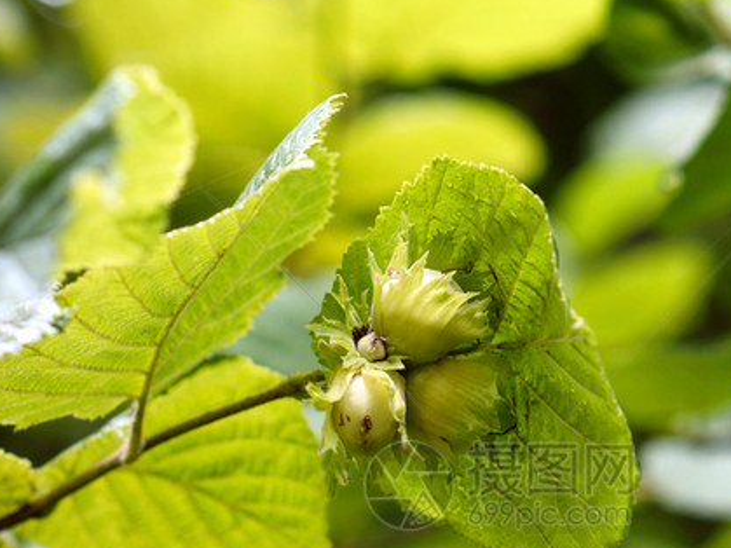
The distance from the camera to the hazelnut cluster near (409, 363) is 241 millimetres.
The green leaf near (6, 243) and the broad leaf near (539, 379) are 88 millimetres apart.
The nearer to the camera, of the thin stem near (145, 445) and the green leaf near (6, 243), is the green leaf.
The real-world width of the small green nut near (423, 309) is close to 16 millimetres.
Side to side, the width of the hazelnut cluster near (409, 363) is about 31 millimetres.
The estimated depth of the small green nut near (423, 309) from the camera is 236 millimetres.
